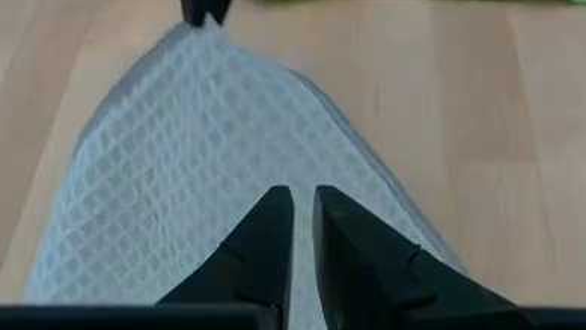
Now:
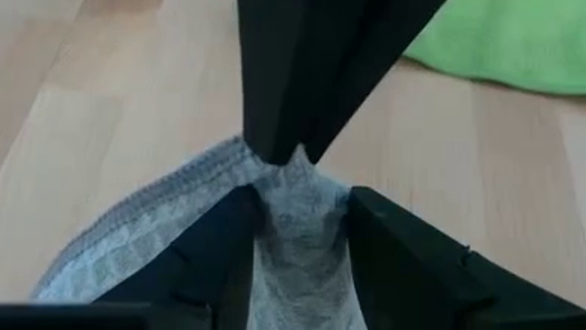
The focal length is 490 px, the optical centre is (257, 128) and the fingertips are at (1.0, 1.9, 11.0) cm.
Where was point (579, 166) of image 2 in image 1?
[525, 56]
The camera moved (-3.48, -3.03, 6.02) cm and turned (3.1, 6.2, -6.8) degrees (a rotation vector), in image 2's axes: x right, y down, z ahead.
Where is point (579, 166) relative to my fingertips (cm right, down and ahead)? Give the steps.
Same point in image 1: (525, 56)
Lens distortion: small
Without the rotation = (525, 56) rotated by (-3.1, -6.2, 6.8) degrees = (463, 113)
Disparity in x = 463 - 579 = -116 px
Pixels from centre = 463 - 257 = 206 px
Depth = (focal length * move right - pixels from centre * move ahead) / disparity = (490 * (-3.48) - 206 * 6.02) / (-116) = (-1705.2 - 1240.12) / (-116) = -2945.32 / (-116) = 25.4 cm
Right of the camera: about 16.9 cm
Down from the camera: about 2.0 cm
From the fingertips = (right, down, depth) - fingertips = (16.9, 2.0, 25.4) - (1.0, 1.9, 11.0) = (15.9, 0.1, 14.4) cm
Would the fingertips close on that exact spot? no
